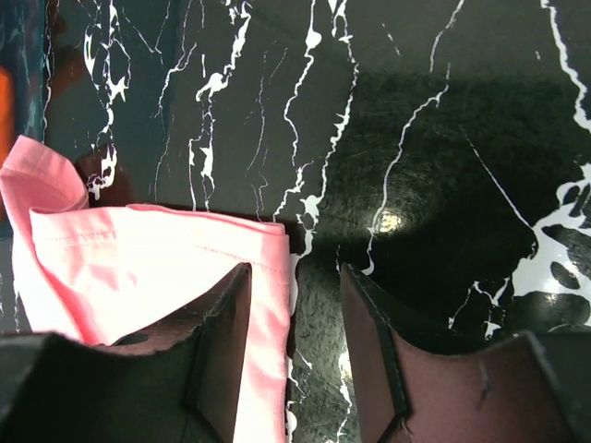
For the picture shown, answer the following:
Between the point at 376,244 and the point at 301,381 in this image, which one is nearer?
the point at 376,244

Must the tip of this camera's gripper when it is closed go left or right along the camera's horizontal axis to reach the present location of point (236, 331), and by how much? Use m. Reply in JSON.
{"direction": "left", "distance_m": 0.019}

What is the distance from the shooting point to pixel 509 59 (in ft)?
0.37

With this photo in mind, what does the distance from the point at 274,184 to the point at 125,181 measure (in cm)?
11.6

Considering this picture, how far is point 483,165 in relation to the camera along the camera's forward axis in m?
0.12

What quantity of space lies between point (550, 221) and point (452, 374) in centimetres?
9.2

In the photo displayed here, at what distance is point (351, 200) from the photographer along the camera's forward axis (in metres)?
0.15

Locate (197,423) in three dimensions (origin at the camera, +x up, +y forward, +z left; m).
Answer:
(-0.041, 0.074, 0.021)

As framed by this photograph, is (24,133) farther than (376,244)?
Yes

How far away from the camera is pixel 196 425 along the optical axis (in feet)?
0.24

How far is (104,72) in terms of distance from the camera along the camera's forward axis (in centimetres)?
22.7

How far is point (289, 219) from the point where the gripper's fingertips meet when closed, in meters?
0.03

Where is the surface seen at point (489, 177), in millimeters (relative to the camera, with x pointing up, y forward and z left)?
(16, 121, -64)

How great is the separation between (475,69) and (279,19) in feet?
0.28

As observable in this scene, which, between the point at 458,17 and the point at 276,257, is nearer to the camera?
the point at 458,17

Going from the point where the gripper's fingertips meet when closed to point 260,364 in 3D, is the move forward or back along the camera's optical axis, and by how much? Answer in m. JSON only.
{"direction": "forward", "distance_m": 0.029}

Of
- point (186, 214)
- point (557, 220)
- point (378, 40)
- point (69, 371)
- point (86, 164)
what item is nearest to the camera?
point (69, 371)

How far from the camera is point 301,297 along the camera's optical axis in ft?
0.55

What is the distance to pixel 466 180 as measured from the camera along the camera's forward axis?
0.409 ft

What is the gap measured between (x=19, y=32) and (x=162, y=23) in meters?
0.16

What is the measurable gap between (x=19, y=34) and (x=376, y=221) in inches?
12.26

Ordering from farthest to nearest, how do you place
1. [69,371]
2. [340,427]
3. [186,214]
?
[186,214]
[340,427]
[69,371]

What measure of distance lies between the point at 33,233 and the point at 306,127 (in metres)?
0.18

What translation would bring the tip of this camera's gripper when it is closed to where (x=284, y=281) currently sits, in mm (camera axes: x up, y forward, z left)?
(-6, 18, 5)

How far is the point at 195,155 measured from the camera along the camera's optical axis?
19.2 centimetres

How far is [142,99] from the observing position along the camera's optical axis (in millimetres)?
210

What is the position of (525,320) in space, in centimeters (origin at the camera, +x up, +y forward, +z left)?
(-3.2, 12.0, -7.6)
